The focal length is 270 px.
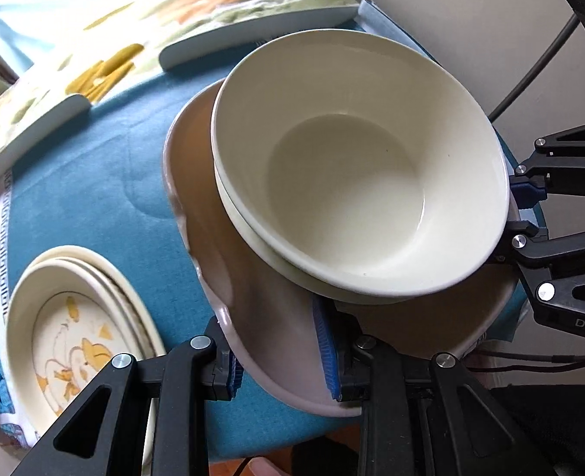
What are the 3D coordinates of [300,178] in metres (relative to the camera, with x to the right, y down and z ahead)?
(0.004, -0.029, 0.128)

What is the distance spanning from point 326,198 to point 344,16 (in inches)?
13.63

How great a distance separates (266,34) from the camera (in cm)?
28.1

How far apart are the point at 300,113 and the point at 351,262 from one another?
0.080 m

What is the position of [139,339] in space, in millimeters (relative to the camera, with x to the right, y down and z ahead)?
(-102, 70, 147)

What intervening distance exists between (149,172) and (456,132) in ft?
0.831

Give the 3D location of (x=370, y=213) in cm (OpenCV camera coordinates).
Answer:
(3.8, -1.2, 12.6)

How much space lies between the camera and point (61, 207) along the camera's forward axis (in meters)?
0.213

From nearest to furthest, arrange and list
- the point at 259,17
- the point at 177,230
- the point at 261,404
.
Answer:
the point at 261,404 < the point at 177,230 < the point at 259,17

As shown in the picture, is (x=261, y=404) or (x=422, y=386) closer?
(x=422, y=386)

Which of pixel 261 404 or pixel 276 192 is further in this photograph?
pixel 261 404

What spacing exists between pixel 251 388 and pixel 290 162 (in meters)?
0.156

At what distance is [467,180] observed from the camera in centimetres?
10.3

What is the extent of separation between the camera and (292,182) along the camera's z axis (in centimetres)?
12.7

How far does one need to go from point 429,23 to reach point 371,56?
0.662 metres

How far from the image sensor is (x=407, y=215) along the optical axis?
0.125 meters

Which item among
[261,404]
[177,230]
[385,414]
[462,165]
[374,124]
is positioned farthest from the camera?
[177,230]

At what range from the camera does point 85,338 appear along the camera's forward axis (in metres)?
0.164

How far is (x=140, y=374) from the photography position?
66 mm

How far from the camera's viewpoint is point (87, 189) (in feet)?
0.721

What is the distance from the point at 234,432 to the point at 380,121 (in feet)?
0.752

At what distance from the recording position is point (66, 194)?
217 mm

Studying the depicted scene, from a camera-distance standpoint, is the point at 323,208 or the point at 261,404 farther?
the point at 261,404
